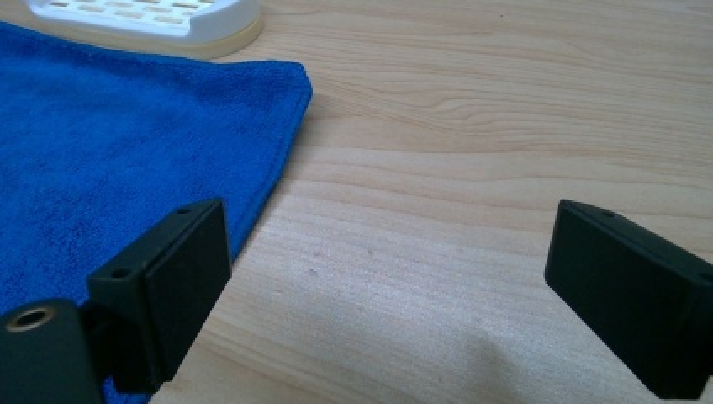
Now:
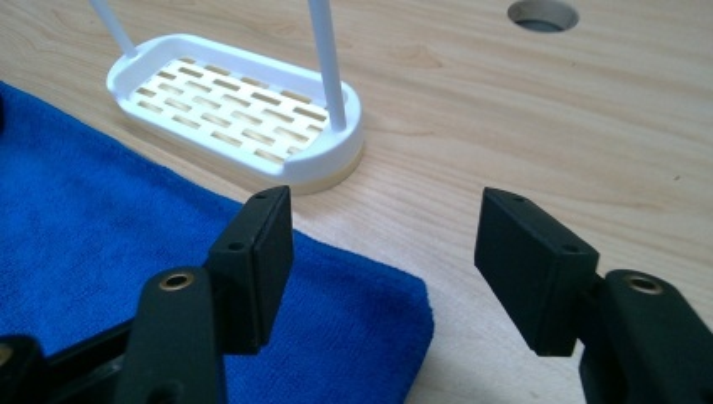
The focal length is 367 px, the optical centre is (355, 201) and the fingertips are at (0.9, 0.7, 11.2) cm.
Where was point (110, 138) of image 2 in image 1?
[29, 31]
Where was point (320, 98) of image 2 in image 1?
out of view
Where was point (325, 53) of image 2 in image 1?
out of view
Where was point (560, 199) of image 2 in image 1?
[418, 36]
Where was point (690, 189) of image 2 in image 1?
[510, 21]
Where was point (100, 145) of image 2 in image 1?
[20, 38]
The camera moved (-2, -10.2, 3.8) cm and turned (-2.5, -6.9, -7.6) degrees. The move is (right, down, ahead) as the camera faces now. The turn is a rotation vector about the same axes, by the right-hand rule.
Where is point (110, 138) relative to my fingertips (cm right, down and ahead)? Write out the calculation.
Same point in image 1: (29, 31)
Lens distortion: small
Corrected for the turn = (29, 31) rotated by (2.5, 6.9, 7.6) degrees = (118, -9)
Shift in y = -9 - 138 = -147 px
Pixels from centre = -9 - 201 = -210 px
Depth = (focal length · move down - pixels from centre · move ahead) / shift = (367 · (-10.2) - (-210) · 3.8) / (-147) = (-3743.4 - (-798)) / (-147) = -2945.4 / (-147) = 20.0 cm
Right of the camera ≈ -13.5 cm
Down from the camera ≈ -3.5 cm
From the fingertips = (right, down, depth) - fingertips = (-13.5, -3.5, 20.0) - (0.9, 0.7, 11.2) = (-14.4, -4.2, 8.8) cm
If I closed now, would that point be between the fingertips? no
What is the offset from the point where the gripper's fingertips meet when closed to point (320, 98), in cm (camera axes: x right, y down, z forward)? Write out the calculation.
Same point in image 1: out of view, so can't triangulate
Estimated depth ≈ 20.8 cm
Right of the camera = (x - centre x) · depth / focal length = (320 - 355) · 20.8 / 367 = -2.0 cm
Down from the camera = (y - centre y) · depth / focal length = (98 - 201) · 20.8 / 367 = -5.8 cm
From the fingertips = (right, down, depth) - fingertips = (-2.0, -5.8, 20.8) - (0.9, 0.7, 11.2) = (-2.9, -6.5, 9.6) cm
If I closed now, would that point be between the fingertips? no
